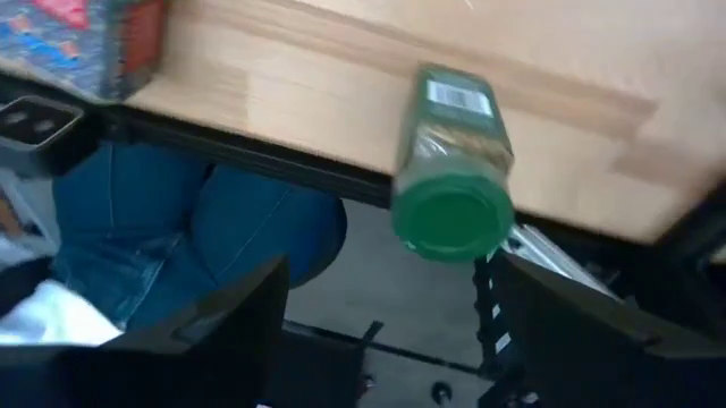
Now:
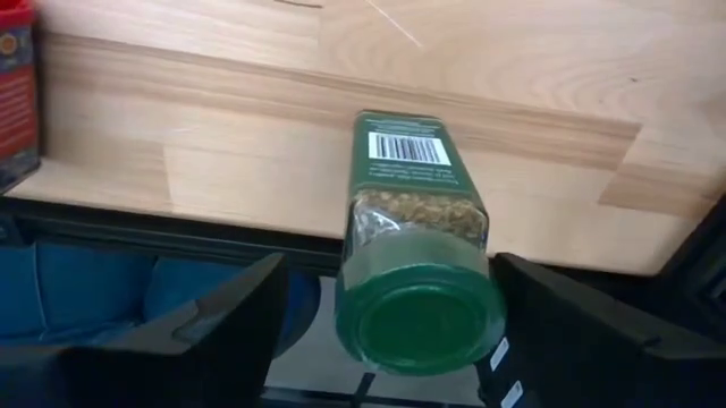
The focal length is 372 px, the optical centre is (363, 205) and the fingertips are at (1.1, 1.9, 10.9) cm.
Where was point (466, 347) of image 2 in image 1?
[483, 236]
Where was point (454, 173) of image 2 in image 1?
[493, 122]
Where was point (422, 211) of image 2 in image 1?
[466, 145]
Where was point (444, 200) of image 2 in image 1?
[483, 139]
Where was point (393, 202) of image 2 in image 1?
[446, 135]
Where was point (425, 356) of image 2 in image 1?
[452, 243]
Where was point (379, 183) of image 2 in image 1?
[436, 119]
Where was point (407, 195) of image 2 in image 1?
[458, 132]
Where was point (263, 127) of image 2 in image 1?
[336, 68]
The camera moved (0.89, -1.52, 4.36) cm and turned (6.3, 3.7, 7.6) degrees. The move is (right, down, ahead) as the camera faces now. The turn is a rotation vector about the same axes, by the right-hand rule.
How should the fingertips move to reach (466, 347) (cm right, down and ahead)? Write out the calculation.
Same point in image 1: (483, 236)
Lens distortion: small
Corrected for the turn = (483, 236) rotated by (-6.3, -3.7, -7.6) degrees = (464, 262)
Disparity in y = 262 − 347 = -85 px
Pixels from centre = 262 − 205 = 57 px
Depth = (focal length × move down − pixels from centre × move ahead) ÷ disparity = (372 × (-1.52) − 57 × 4.36) ÷ (-85) = (-565.44 − 248.52) ÷ (-85) = -813.96 ÷ (-85) = 9.6 cm
Right of the camera = (x − centre x) × depth ÷ focal length = (466 − 363) × 9.6 ÷ 372 = 2.7 cm
Down from the camera = (y − centre y) × depth ÷ focal length = (347 − 205) × 9.6 ÷ 372 = 3.7 cm
Offset = (right, down, depth) − fingertips = (2.7, 3.7, 9.6) − (1.1, 1.9, 10.9) = (1.6, 1.8, -1.3) cm
Between the fingers? maybe
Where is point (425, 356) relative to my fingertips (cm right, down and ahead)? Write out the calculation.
Same point in image 1: (452, 243)
Lens distortion: small
Corrected for the turn = (452, 243) rotated by (-6.3, -3.7, -7.6) degrees = (435, 273)
Disparity in y = 273 − 356 = -83 px
Pixels from centre = 273 − 205 = 68 px
Depth = (focal length × move down − pixels from centre × move ahead) ÷ disparity = (372 × (-1.52) − 68 × 4.36) ÷ (-83) = (-565.44 − 296.48) ÷ (-83) = -861.92 ÷ (-83) = 10.4 cm
Right of the camera = (x − centre x) × depth ÷ focal length = (425 − 363) × 10.4 ÷ 372 = 1.7 cm
Down from the camera = (y − centre y) × depth ÷ focal length = (356 − 205) × 10.4 ÷ 372 = 4.2 cm
Offset = (right, down, depth) − fingertips = (1.7, 4.2, 10.4) − (1.1, 1.9, 10.9) = (0.6, 2.3, -0.5) cm
Between the fingers? no
